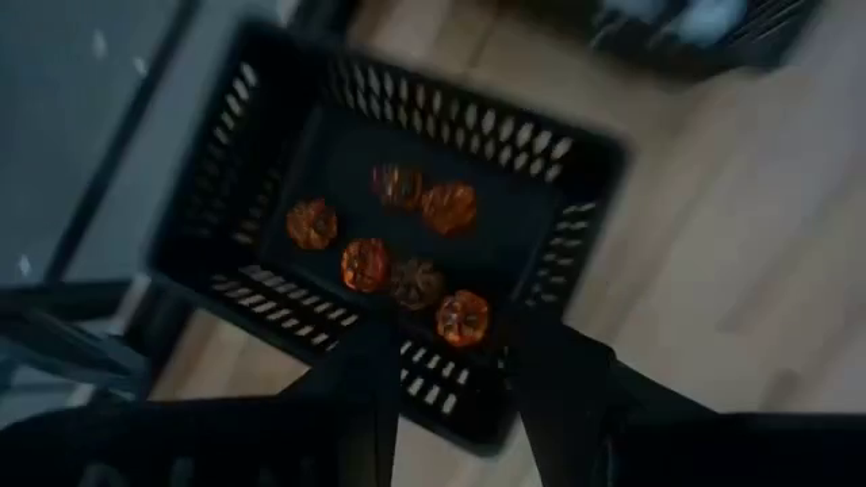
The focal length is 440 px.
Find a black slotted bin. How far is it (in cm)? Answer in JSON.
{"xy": [320, 112], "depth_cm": 20.9}
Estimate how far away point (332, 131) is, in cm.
20.8
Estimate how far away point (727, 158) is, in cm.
17.3
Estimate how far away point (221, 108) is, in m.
0.168
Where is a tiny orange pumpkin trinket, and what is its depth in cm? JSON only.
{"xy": [366, 254], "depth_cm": 19.2}
